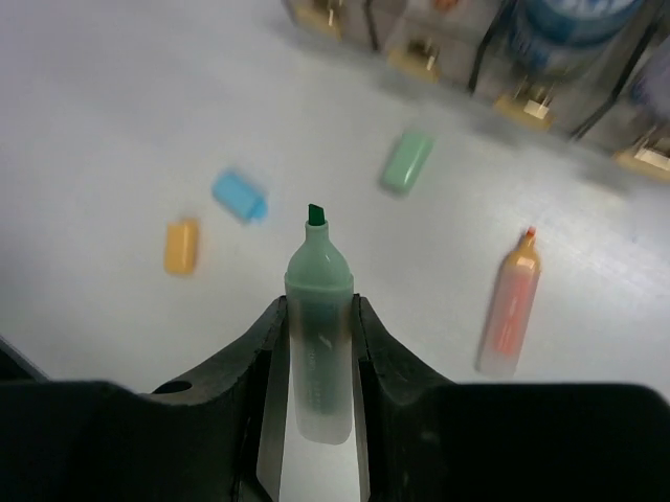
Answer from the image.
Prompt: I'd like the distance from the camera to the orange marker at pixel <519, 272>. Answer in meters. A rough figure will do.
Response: Roughly 0.28 meters.

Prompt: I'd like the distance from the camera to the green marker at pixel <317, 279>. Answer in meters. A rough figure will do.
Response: Roughly 0.13 meters.

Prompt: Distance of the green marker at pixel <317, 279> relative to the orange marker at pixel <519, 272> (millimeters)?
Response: Just about 194 millimeters.

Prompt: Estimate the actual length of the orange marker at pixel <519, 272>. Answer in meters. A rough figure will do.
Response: Estimated 0.10 meters.

